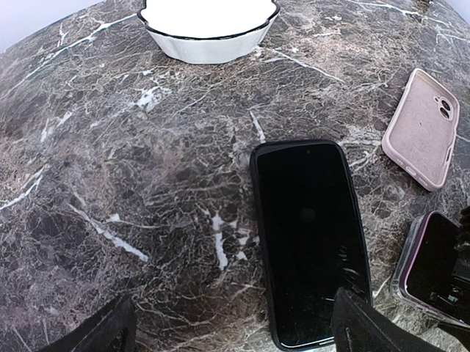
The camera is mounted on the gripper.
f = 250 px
Carrying the pink case seen at (418, 141) to the black case seen at (269, 147) means a horizontal move to the left in the frame.
Left/right direction to push the black phone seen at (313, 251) to the pink case seen at (418, 141): right.
The photo shows the white scalloped bowl seen at (242, 20), relative to the pink case seen at (418, 141), on the left.
Compared with the white scalloped bowl seen at (242, 20), the black phone is, in distance from the camera, closer.
Sliding the black case seen at (269, 147) over to the black phone would move it in the image in this vertical direction: down.
In this shot, the vertical image direction of the black phone with respect to the white scalloped bowl seen at (242, 20) is down.
